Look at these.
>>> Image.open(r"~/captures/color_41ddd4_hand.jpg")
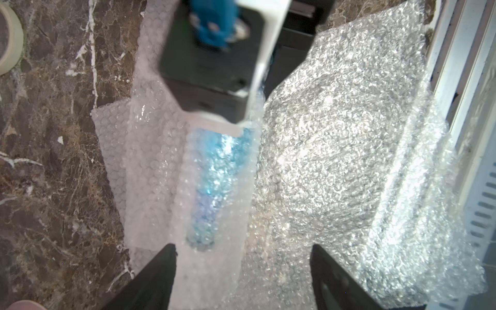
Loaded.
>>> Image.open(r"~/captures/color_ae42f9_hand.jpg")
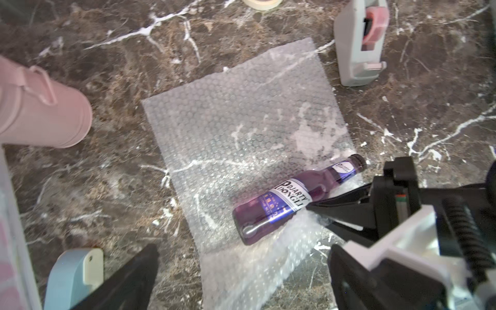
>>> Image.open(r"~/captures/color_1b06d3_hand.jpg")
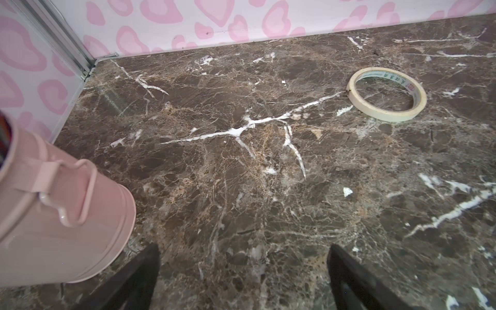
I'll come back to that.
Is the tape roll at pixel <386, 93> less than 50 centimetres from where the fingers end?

yes

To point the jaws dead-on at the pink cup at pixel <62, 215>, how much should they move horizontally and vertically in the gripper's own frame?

11.4 centimetres to the left; 0.7 centimetres up

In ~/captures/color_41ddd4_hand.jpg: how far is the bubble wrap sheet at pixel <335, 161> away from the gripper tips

16.4 centimetres

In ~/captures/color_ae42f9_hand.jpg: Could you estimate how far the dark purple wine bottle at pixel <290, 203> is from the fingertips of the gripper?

15.5 centimetres

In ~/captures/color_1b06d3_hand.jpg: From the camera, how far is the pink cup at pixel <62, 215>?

10.9 centimetres

